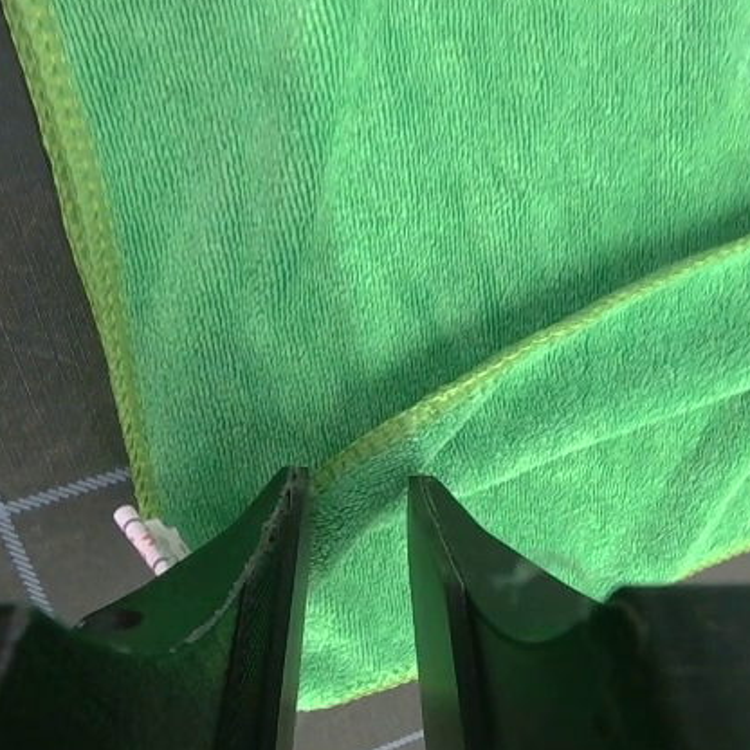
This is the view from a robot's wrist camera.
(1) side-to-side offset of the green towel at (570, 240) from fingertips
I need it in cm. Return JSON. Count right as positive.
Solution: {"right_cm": 5.0}
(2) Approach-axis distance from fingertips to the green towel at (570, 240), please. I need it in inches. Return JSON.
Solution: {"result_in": 2.0}
